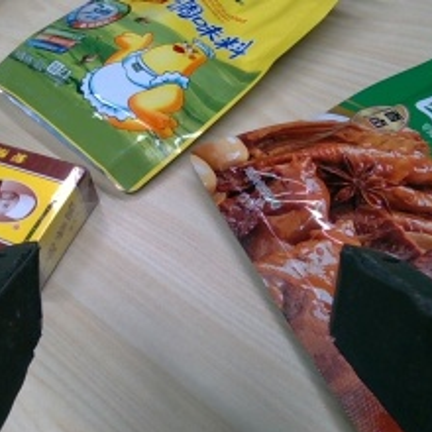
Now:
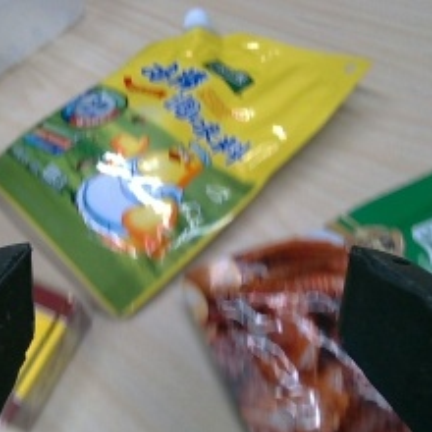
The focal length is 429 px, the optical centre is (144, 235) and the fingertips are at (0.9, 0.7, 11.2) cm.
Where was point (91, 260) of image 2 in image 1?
[97, 141]
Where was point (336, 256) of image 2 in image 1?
[342, 129]
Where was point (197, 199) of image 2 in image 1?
[202, 86]
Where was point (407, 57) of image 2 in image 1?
out of view
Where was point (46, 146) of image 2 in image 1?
[49, 46]
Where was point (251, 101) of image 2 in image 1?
[251, 6]
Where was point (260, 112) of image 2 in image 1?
[260, 16]
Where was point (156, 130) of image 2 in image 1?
[160, 28]
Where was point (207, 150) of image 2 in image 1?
[210, 45]
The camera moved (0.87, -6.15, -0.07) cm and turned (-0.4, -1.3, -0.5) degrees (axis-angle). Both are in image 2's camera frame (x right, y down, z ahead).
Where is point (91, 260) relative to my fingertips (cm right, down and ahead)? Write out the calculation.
Same point in image 1: (97, 141)
Lens distortion: small
With the camera's turn undone = (97, 141) rotated by (0.4, 1.3, 0.5) degrees = (108, 138)
Parallax in y = 138 - 260 = -122 px
Pixels from centre = 138 - 235 = -97 px
Depth = (focal length × move down - pixels from centre × move ahead) / parallax = (429 × (-6.15) - (-97) × (-0.07)) / (-122) = (-2638.35 - 6.79) / (-122) = -2645.14 / (-122) = 21.7 cm
Right of the camera = (x - centre x) × depth / focal length = (91 - 144) × 21.7 / 429 = -2.7 cm
Down from the camera = (y - centre y) × depth / focal length = (260 - 235) × 21.7 / 429 = 1.3 cm
Offset = (right, down, depth) - fingertips = (-2.7, 1.3, 21.7) - (0.9, 0.7, 11.2) = (-3.6, 0.6, 10.5) cm
Between the fingers? no
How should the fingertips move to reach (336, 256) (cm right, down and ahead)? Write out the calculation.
Same point in image 1: (342, 129)
Lens distortion: small
With the camera's turn undone = (342, 129) rotated by (0.4, 1.3, 0.5) degrees = (355, 126)
Parallax in y = 126 - 256 = -130 px
Pixels from centre = 126 - 235 = -109 px
Depth = (focal length × move down - pixels from centre × move ahead) / parallax = (429 × (-6.15) - (-109) × (-0.07)) / (-130) = (-2638.35 - 7.63) / (-130) = -2645.98 / (-130) = 20.4 cm
Right of the camera = (x - centre x) × depth / focal length = (336 - 144) × 20.4 / 429 = 9.1 cm
Down from the camera = (y - centre y) × depth / focal length = (256 - 235) × 20.4 / 429 = 1.0 cm
Offset = (right, down, depth) - fingertips = (9.1, 1.0, 20.4) - (0.9, 0.7, 11.2) = (8.2, 0.3, 9.2) cm
Between the fingers? no
